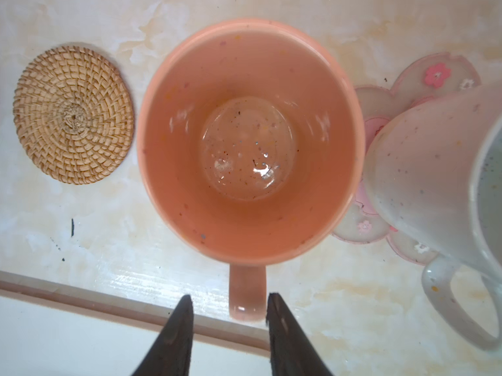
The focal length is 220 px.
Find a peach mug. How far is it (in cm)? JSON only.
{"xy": [251, 123], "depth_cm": 17.1}
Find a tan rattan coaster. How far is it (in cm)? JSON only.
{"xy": [72, 106], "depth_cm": 18.7}
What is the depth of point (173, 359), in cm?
6.3
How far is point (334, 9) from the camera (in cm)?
16.9
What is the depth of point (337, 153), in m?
0.099
